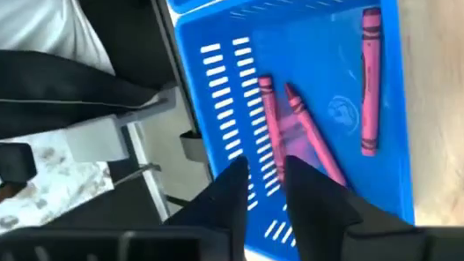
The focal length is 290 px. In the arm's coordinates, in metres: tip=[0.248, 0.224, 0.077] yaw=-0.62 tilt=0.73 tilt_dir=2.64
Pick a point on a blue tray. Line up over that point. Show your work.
Blue tray: pixel (280, 31)
Going straight down, the gripper lands at: (352, 105)
Offset right in the image ≈ -0.051 m
Offset up in the image ≈ 0.036 m
Image right, in the arm's axes = (cos(yaw), sin(yaw)) = (cos(-0.62), sin(-0.62)) = (0.814, -0.581)
Image up, in the arm's axes = (-sin(yaw), cos(yaw)) = (0.581, 0.814)
Move = offset right * image right + offset up * image up = -0.051 * (0.814, -0.581) + 0.036 * (0.581, 0.814) = (-0.021, 0.059) m
Target = tip + move = (0.248, 0.224) + (-0.021, 0.059) = (0.227, 0.283) m
Distance to move = sqrt((-0.021)^2 + 0.059^2) = 0.063 m
Lined up to begin with (within 0.02 m)? 0.063 >= 0.02, so no
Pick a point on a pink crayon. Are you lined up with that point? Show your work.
Pink crayon: pixel (264, 80)
Going straight down, the gripper lands at: (352, 105)
Offset right in the image ≈ -0.056 m
Offset up in the image ≈ 0.006 m
Image right, in the arm's axes = (cos(yaw), sin(yaw)) = (cos(-0.62), sin(-0.62)) = (0.814, -0.581)
Image up, in the arm's axes = (-sin(yaw), cos(yaw)) = (0.581, 0.814)
Move = offset right * image right + offset up * image up = -0.056 * (0.814, -0.581) + 0.006 * (0.581, 0.814) = (-0.042, 0.037) m
Target = tip + move = (0.248, 0.224) + (-0.042, 0.037) = (0.206, 0.261) m
Distance to move = sqrt((-0.042)^2 + 0.037^2) = 0.056 m
Lined up (within 0.02 m)? 0.056 >= 0.02, so no
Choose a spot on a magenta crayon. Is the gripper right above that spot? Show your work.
Magenta crayon: pixel (371, 13)
Going straight down, the gripper lands at: (352, 105)
Offset right in the image ≈ 0.004 m
Offset up in the image ≈ 0.051 m
Image right, in the arm's axes = (cos(yaw), sin(yaw)) = (cos(-0.62), sin(-0.62)) = (0.814, -0.581)
Image up, in the arm's axes = (-sin(yaw), cos(yaw)) = (0.581, 0.814)
Move = offset right * image right + offset up * image up = 0.004 * (0.814, -0.581) + 0.051 * (0.581, 0.814) = (0.033, 0.039) m
Target = tip + move = (0.248, 0.224) + (0.033, 0.039) = (0.281, 0.263) m
Distance to move = sqrt(0.033^2 + 0.039^2) = 0.051 m
Lined up (within 0.02 m)? 0.051 >= 0.02, so no
